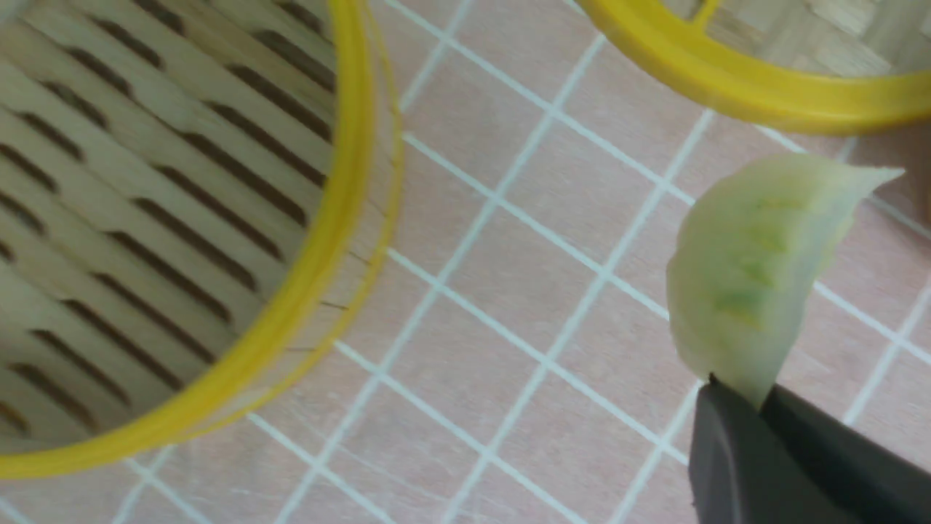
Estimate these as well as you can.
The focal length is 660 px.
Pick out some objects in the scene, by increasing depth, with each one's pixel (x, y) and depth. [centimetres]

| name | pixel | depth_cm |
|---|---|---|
| yellow bamboo steamer basket | [198, 198] | 22.2 |
| yellow bamboo steamer basket | [839, 67] | 23.2 |

